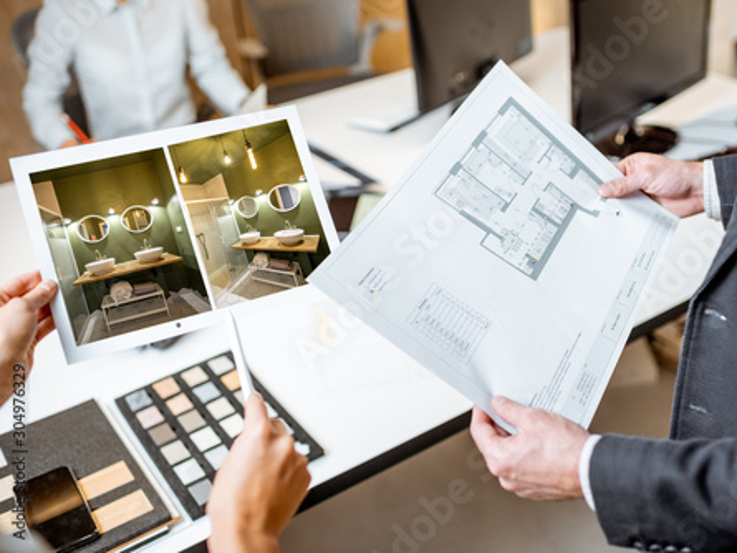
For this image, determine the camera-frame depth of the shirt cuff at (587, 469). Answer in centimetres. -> 108.0 centimeters
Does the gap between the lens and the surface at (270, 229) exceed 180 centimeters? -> nope
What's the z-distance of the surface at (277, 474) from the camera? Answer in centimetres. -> 106.8 centimeters
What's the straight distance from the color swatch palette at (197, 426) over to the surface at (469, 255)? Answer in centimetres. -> 43.4 centimeters
